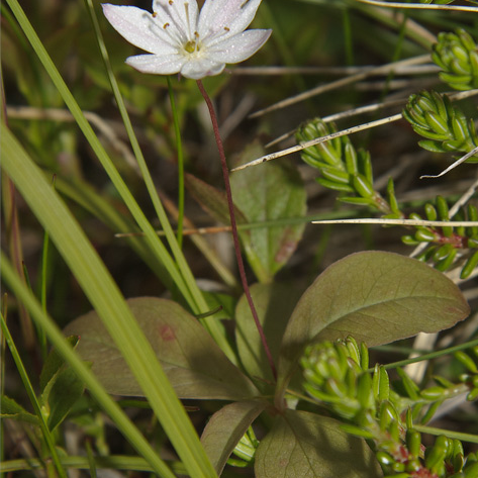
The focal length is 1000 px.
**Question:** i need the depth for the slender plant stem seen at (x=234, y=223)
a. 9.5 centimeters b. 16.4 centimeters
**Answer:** a.

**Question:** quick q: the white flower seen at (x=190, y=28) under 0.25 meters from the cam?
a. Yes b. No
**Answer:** a.

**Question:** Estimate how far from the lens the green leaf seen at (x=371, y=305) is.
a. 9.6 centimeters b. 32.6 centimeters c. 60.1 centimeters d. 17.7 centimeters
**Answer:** a.

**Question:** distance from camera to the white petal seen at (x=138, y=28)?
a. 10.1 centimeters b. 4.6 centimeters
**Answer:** a.

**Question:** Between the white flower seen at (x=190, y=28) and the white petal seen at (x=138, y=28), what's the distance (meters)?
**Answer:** 0.006 meters

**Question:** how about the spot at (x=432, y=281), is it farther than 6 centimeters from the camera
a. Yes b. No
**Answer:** a.

